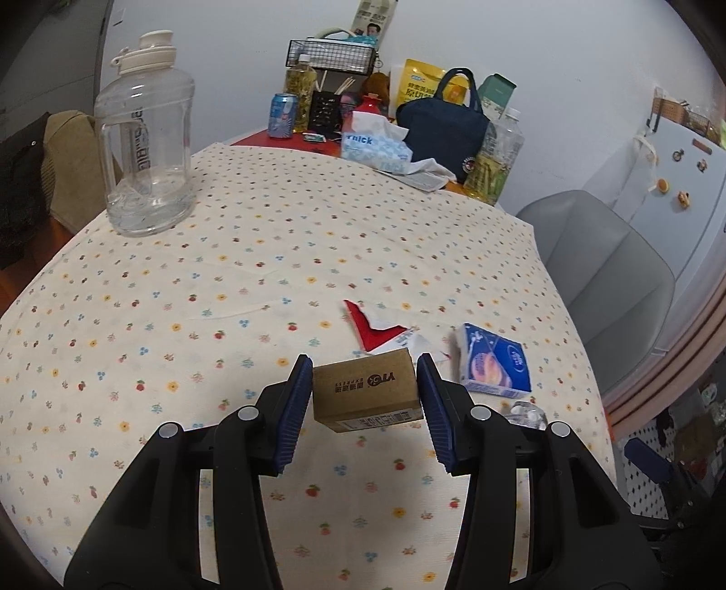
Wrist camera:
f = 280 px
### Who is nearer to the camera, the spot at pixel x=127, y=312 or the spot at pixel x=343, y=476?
spot at pixel x=343, y=476

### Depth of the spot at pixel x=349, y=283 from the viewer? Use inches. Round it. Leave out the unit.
10

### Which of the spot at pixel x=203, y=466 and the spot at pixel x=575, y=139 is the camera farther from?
spot at pixel x=575, y=139

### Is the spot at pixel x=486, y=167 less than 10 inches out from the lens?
no

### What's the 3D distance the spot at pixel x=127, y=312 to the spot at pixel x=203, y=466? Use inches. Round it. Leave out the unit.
7

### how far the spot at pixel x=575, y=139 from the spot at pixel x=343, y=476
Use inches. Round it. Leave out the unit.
49

